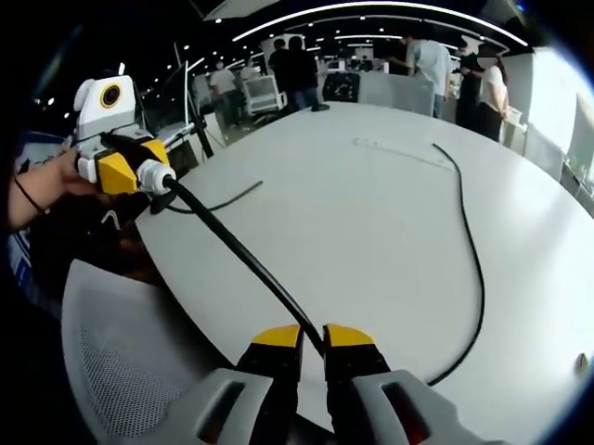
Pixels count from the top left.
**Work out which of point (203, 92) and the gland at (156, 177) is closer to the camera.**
The gland at (156, 177), I think.

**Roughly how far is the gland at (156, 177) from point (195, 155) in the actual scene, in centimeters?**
I'd say 211.5 cm.

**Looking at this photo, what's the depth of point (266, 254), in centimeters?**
28.9 cm or so.

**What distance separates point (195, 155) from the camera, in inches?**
Maybe 68.6 in.

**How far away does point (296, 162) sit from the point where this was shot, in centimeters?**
Point (296, 162) sits about 47.9 cm away.

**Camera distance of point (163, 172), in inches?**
Point (163, 172) sits about 3.6 in away.

